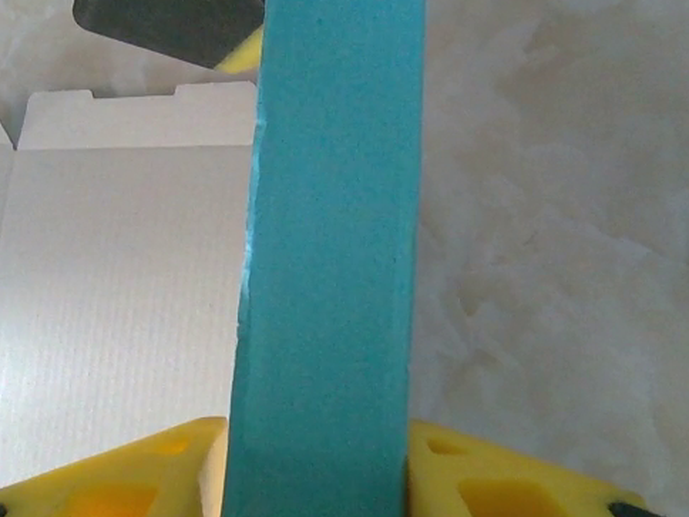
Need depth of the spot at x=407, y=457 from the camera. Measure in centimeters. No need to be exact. 8cm
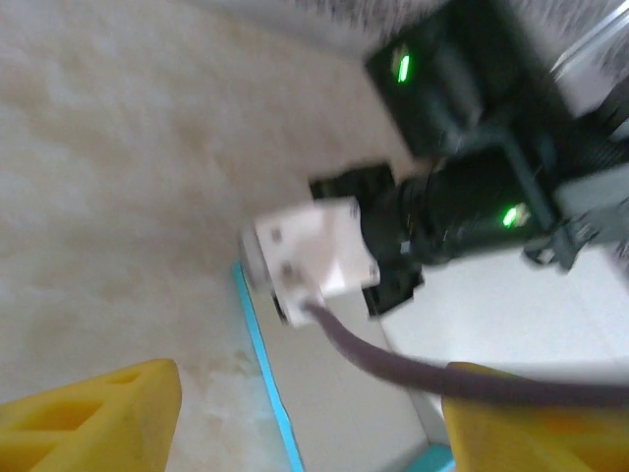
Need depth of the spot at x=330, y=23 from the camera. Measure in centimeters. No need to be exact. 56cm
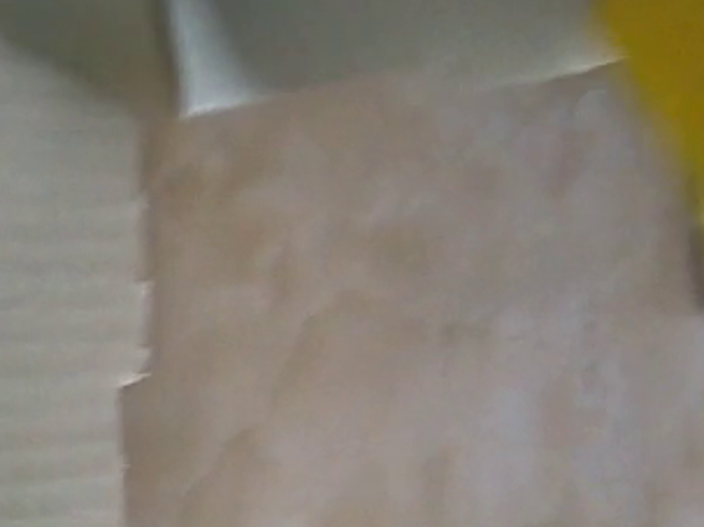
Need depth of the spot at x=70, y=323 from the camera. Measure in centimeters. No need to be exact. 11cm
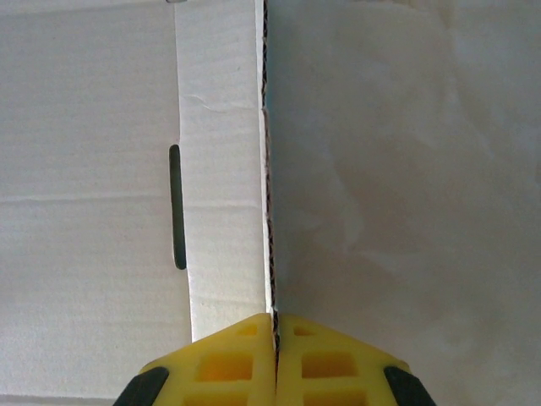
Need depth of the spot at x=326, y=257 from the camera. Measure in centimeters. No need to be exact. 11cm
